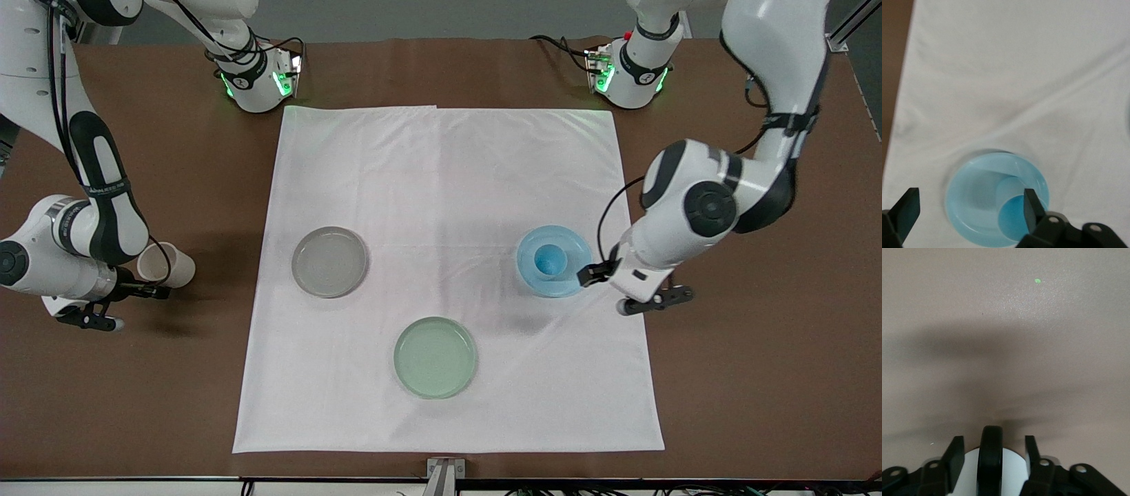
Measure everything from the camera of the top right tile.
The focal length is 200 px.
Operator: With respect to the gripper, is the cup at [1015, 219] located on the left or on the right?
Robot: right
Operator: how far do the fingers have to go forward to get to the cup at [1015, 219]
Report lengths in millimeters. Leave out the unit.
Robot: 159
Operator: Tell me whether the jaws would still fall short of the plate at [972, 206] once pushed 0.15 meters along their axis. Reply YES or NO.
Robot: YES
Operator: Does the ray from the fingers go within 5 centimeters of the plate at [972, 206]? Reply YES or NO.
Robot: NO
